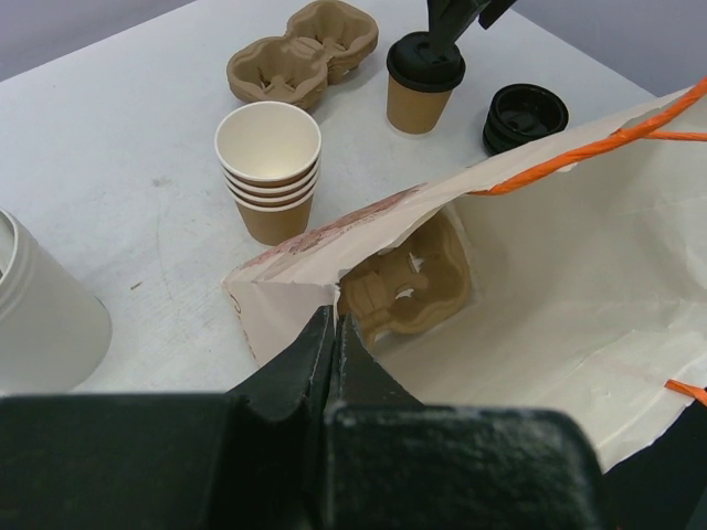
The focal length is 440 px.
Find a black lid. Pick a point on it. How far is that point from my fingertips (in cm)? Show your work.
Where the fingertips would meet: pixel (336, 320), depth ~ 14.9 cm
Black lid: pixel (423, 71), depth ~ 45.7 cm
Ahead = object depth - fingertip depth = 45.7 - 14.9 = 30.8 cm
Right of the fingertips ~ 8.2 cm
Down from the fingertips ~ -22.8 cm
Straight-line distance = sqrt(ahead**2 + right**2 + down**2) = sqrt(30.8**2 + 8.2**2 + (-22.8)**2) = 39.2 cm
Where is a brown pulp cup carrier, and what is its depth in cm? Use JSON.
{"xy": [329, 35], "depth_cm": 59.4}
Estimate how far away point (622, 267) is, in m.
0.253
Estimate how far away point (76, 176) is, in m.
0.482
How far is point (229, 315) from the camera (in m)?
0.420
